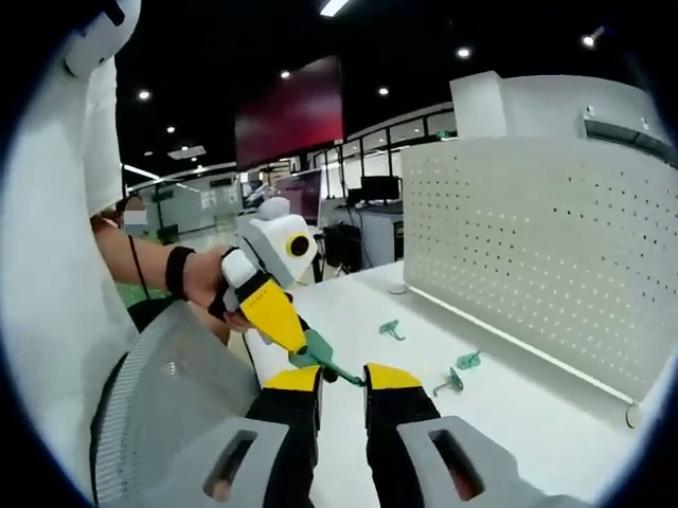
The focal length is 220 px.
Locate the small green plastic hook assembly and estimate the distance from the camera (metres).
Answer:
(318, 355), 0.119 metres

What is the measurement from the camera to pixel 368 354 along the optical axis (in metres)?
0.365

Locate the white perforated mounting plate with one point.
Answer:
(540, 243)

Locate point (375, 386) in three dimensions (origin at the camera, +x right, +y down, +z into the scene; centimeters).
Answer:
(1.4, 5.3, 8.4)

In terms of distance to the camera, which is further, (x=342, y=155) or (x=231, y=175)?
(x=342, y=155)

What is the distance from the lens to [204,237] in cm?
478.9

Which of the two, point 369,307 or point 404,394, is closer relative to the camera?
point 404,394

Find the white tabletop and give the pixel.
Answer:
(530,414)

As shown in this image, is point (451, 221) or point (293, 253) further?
point (451, 221)

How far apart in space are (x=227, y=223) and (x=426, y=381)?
18.236 ft

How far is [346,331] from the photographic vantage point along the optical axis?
432mm

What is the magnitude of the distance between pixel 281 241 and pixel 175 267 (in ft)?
0.471

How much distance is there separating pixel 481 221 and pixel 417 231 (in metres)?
0.179

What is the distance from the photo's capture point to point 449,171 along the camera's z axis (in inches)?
15.34

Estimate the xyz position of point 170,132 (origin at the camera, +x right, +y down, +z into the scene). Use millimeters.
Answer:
(-3303, -2474, 2786)

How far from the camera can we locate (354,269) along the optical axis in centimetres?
278.3

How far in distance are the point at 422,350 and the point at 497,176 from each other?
0.335m

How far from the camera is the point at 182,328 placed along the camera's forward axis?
22.1 centimetres

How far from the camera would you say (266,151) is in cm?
77.5

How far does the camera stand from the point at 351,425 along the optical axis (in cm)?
22.9
